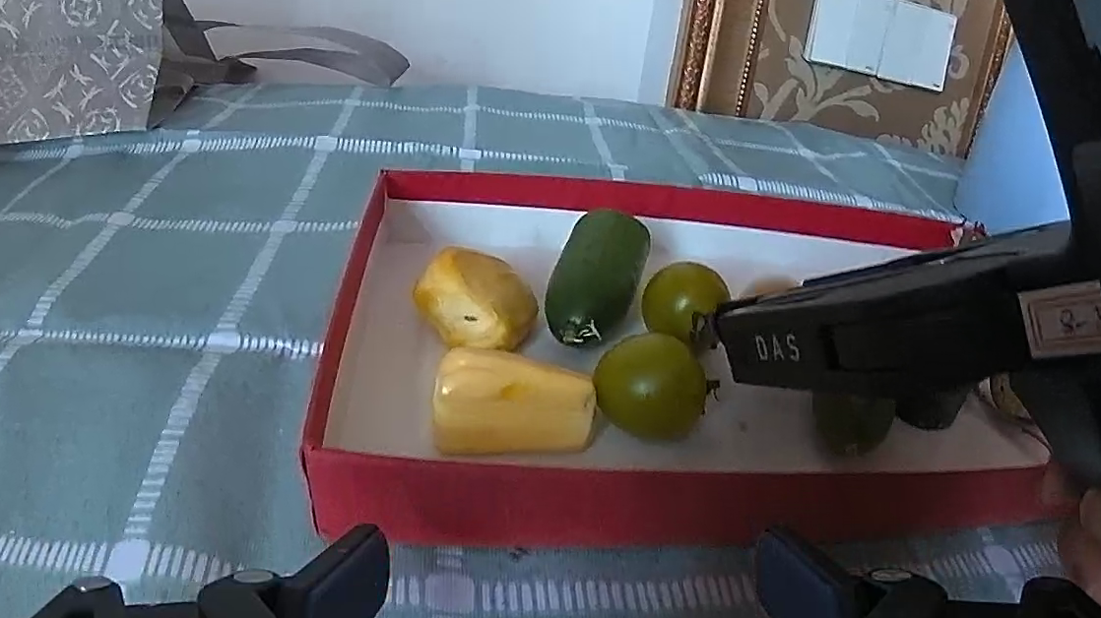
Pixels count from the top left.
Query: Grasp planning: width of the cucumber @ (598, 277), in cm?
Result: approximately 3.3cm
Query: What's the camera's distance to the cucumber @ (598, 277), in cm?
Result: approximately 27.3cm
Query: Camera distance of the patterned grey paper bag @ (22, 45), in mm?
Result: approximately 359mm
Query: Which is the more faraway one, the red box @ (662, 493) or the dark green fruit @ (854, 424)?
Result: the dark green fruit
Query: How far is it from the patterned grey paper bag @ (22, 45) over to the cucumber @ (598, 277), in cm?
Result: approximately 43.1cm
